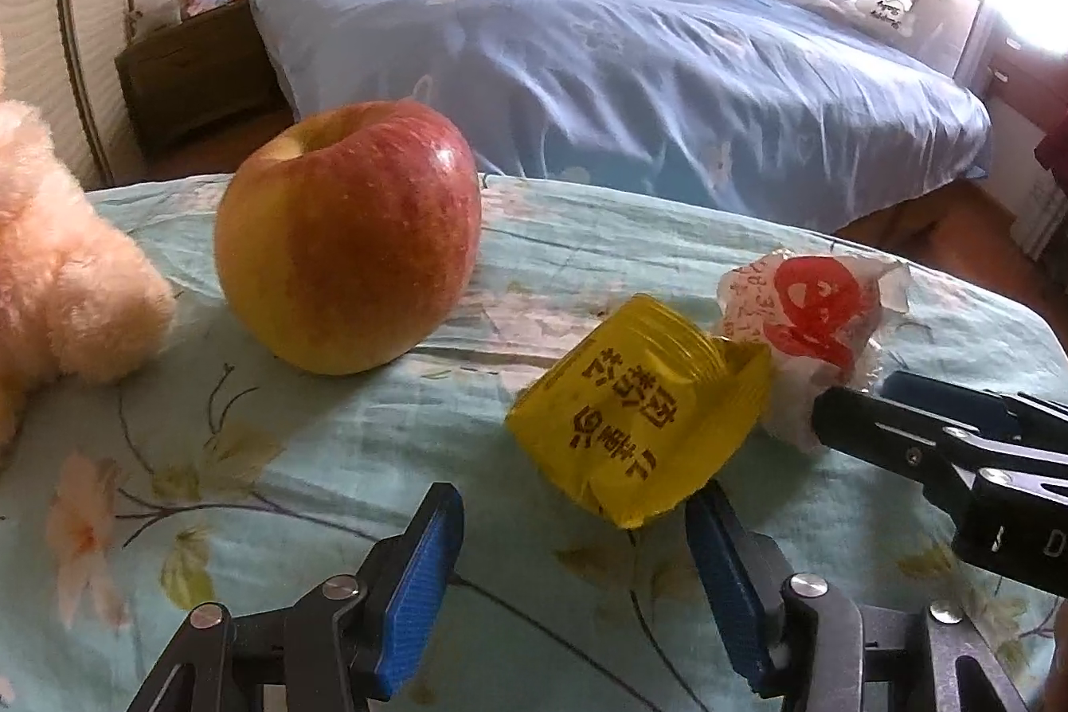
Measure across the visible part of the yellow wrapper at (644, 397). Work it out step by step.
True span ≈ 3.9 cm
Edges: (589, 335), (713, 474)
Span in the image = √((713 − 589)² + (474 − 335)²) = 186 px
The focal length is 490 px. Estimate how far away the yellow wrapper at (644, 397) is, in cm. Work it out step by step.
Distance = focal length × true span ÷ span in the image = 490 × 3.9 ÷ 186 = 10.3 cm
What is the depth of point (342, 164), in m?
0.096
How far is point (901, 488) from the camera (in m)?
0.133
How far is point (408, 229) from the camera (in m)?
0.107
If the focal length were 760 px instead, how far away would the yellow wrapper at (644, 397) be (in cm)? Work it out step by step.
Distance = focal length × true span ÷ span in the image = 760 × 3.9 ÷ 186 = 15.9 cm
